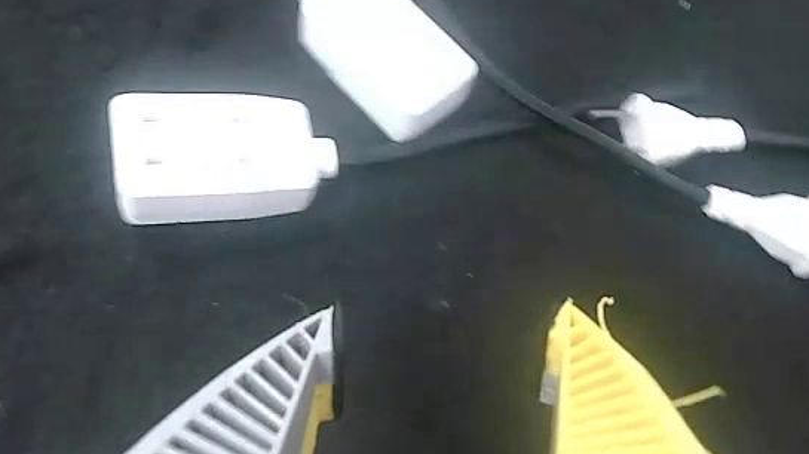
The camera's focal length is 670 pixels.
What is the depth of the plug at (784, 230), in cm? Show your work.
Real size ≈ 2.1 cm
Opposite edges: (782, 261), (787, 193)
Apparent size = √((787 − 782)² + (261 − 193)²) = 68 px
Distance from the camera = focal length × real size / apparent size = 670 × 2.1 / 68 = 20.7 cm
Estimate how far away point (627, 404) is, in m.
0.097
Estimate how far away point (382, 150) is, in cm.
19.6
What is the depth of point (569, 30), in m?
0.233
